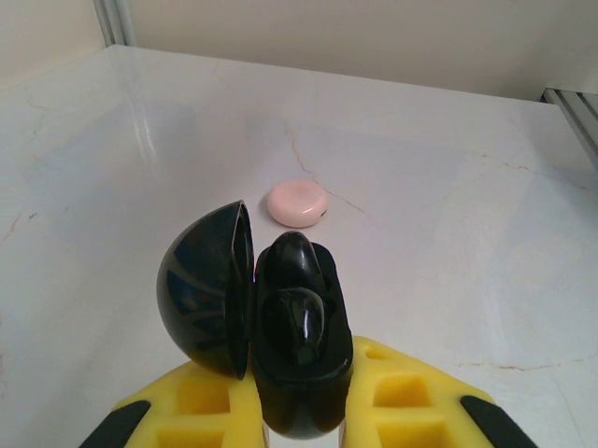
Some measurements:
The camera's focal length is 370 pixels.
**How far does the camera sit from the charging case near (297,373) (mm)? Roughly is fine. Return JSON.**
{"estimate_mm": 65}

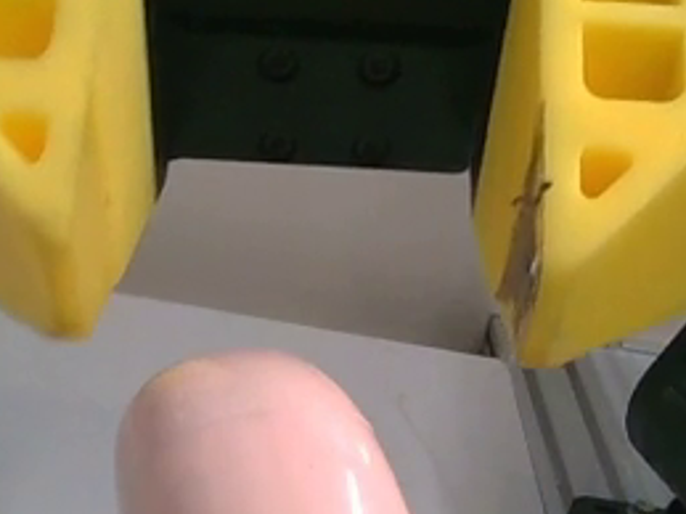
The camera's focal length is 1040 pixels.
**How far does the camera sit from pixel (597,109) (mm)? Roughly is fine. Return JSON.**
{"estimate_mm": 108}

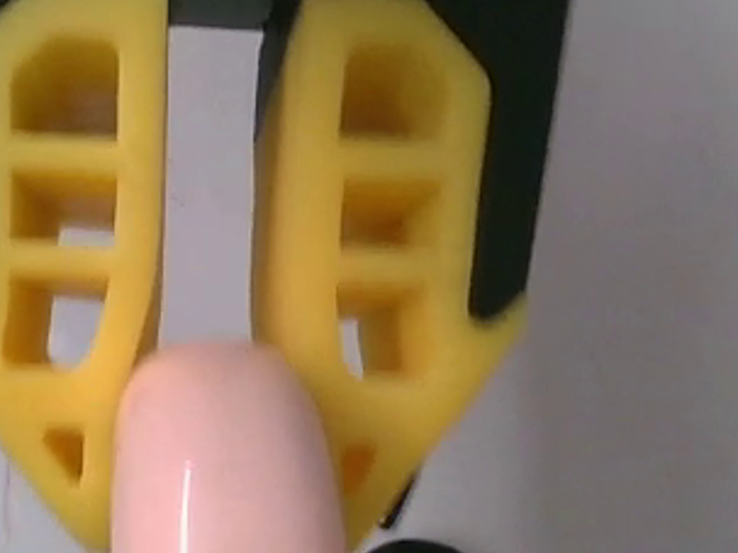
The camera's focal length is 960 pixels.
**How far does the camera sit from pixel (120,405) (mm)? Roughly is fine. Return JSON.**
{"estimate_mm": 90}

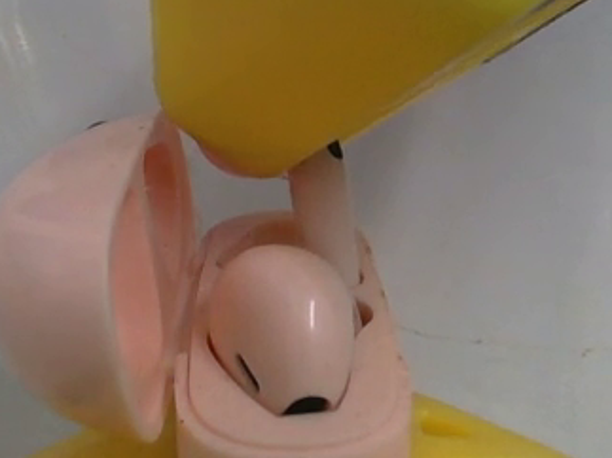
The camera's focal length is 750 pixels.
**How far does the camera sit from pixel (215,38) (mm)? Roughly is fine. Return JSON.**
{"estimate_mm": 62}

